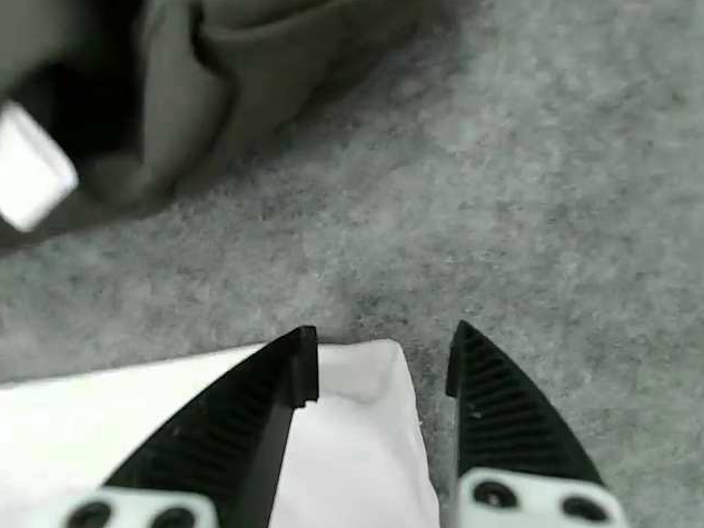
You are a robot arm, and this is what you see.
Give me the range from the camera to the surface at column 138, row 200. around 0.086 m
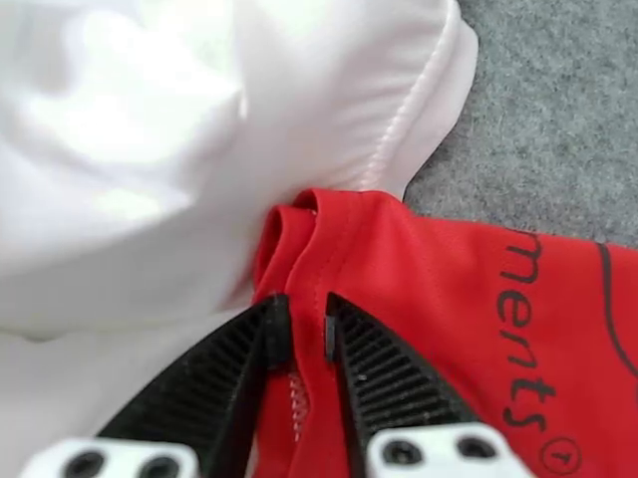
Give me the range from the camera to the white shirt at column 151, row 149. around 0.071 m
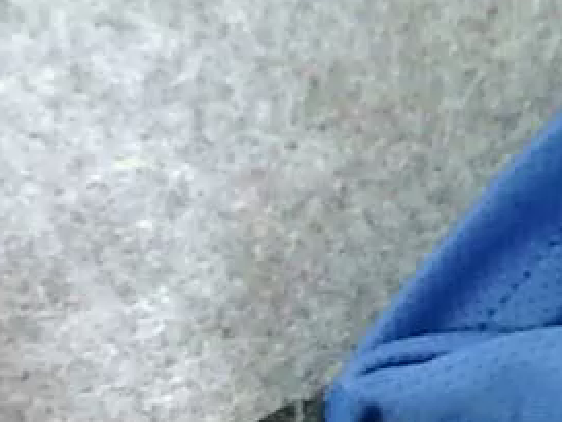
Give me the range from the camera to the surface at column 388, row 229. around 0.114 m
